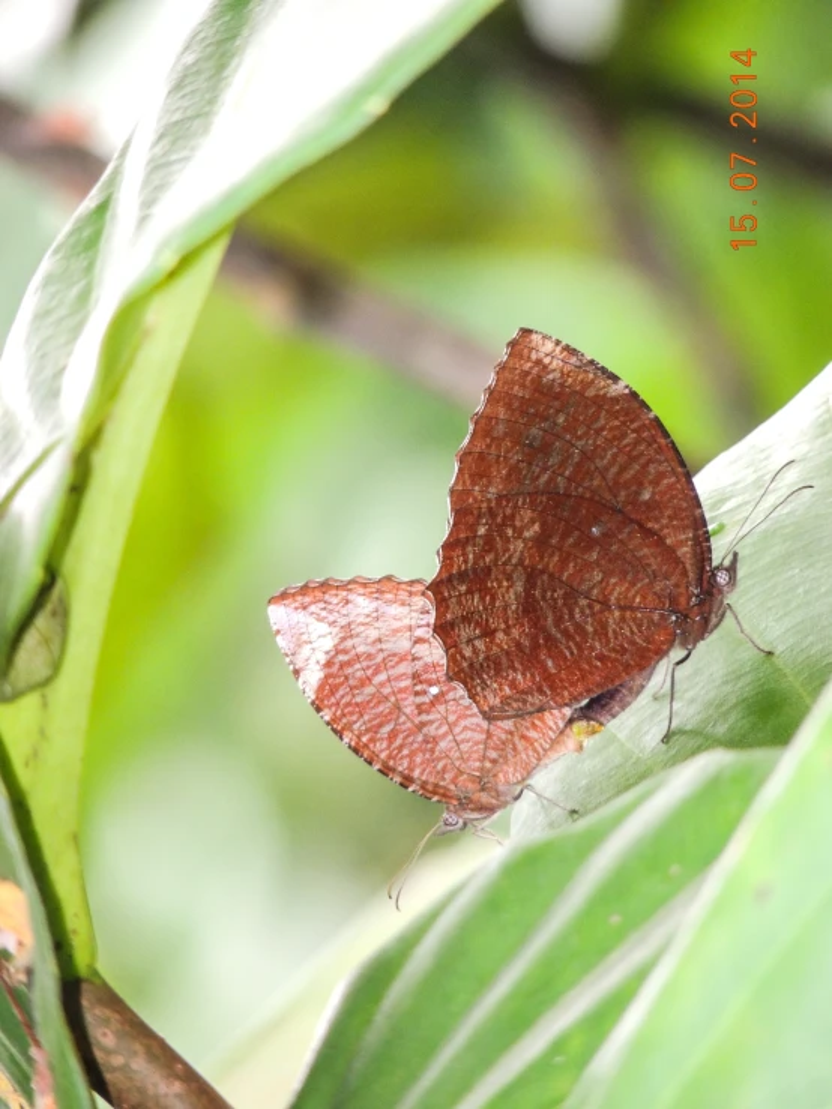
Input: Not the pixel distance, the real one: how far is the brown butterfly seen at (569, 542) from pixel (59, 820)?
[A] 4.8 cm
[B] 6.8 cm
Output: B
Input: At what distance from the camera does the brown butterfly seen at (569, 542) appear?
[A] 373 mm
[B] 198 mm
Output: B
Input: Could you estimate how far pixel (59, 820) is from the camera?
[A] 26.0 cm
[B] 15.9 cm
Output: B
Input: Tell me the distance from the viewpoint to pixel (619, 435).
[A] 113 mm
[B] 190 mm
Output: B
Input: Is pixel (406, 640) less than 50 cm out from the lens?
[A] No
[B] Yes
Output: B
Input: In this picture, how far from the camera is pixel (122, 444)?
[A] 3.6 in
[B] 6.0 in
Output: B
